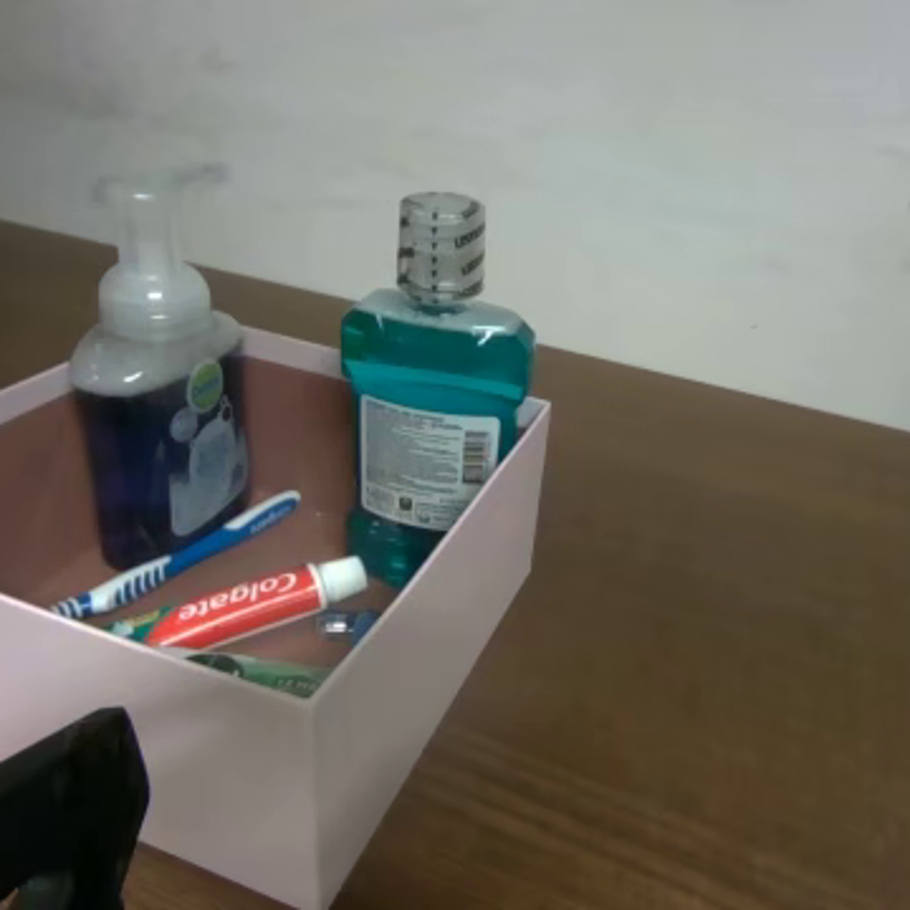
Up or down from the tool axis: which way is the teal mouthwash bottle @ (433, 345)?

down

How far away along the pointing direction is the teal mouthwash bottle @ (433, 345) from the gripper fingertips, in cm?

23.2 centimeters

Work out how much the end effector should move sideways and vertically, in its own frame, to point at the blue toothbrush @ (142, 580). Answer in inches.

left: 6.8 inches, then down: 5.0 inches

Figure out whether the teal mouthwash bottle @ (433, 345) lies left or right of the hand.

left

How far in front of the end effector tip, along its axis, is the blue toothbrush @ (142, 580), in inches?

8.9 inches

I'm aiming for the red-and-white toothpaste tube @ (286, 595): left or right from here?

left

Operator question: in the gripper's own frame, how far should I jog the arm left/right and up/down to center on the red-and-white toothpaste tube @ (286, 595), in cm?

left: 10.6 centimeters, then down: 12.6 centimeters

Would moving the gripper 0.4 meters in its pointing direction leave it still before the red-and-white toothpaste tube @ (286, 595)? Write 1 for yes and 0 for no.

0

